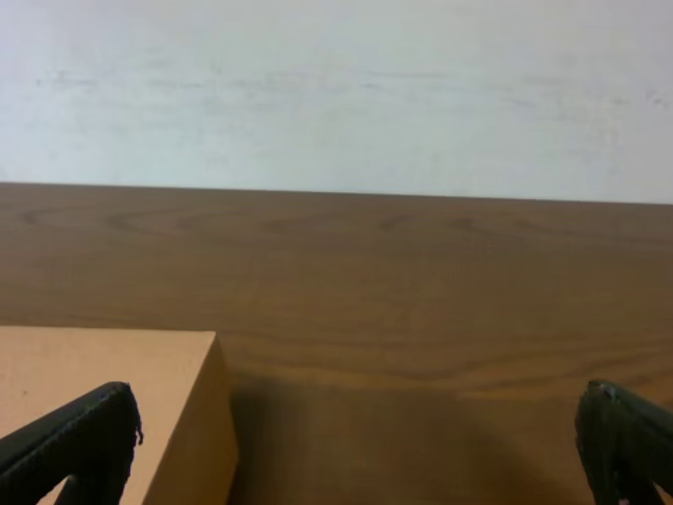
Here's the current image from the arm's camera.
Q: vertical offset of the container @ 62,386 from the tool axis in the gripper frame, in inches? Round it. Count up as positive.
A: -3
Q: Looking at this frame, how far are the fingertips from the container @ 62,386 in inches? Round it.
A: 7
